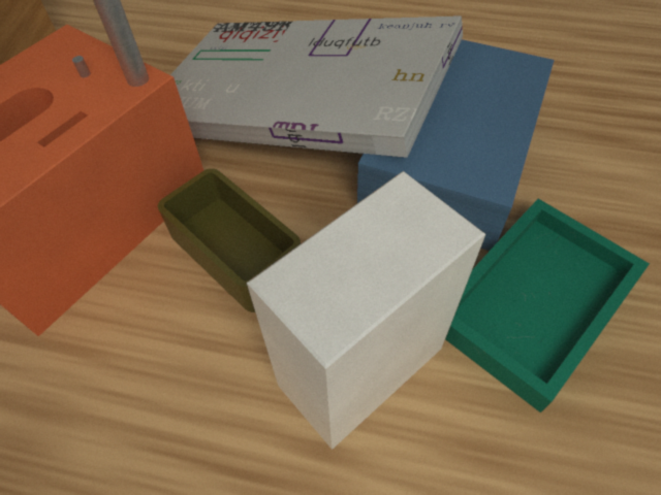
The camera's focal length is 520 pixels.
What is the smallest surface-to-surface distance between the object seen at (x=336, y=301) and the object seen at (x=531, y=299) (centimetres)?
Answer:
0.4
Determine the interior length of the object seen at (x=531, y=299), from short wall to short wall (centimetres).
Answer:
7.5
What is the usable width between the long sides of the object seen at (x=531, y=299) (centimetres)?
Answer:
4.6
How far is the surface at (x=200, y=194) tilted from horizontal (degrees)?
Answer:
90
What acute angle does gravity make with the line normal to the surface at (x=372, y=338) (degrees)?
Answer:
90
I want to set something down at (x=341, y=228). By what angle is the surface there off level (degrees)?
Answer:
0
